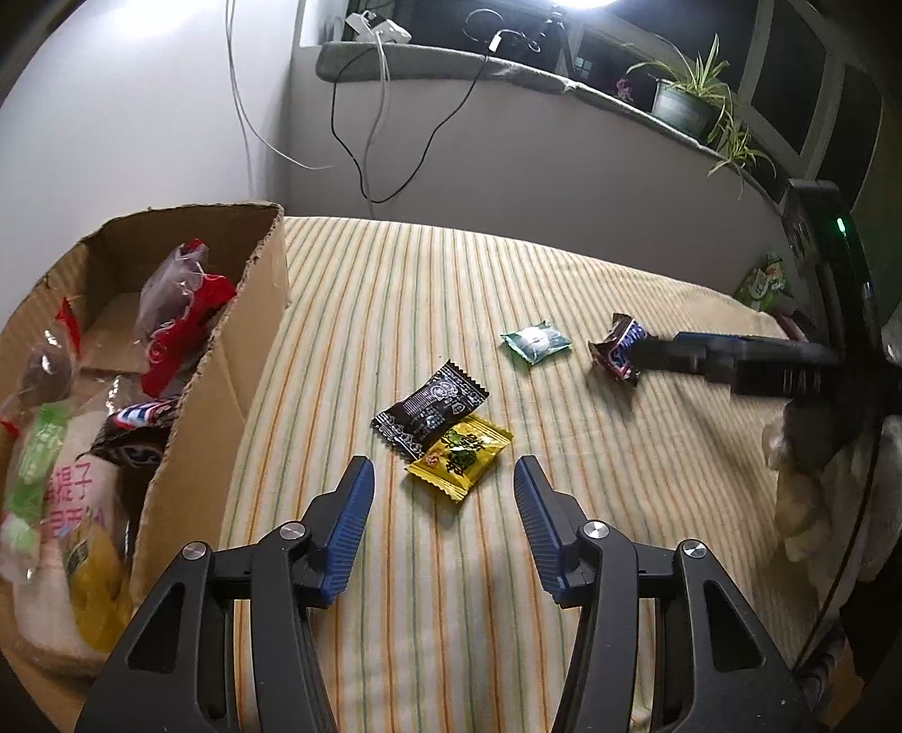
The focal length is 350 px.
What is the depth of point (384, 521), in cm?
12.7
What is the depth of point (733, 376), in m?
0.10
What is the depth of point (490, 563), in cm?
12.2
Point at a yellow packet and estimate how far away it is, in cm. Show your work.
Location: (465, 451)
Endpoints: (441, 437), (482, 472)
Size in pixels = √((482 − 441)² + (472 − 437)²) = 54 px
Real size ≈ 2.4 cm
Distance = focal length × real size ÷ size in pixels = 350 × 2.4 ÷ 54 = 15.6 cm
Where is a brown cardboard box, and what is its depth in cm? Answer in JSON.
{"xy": [255, 258], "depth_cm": 12.1}
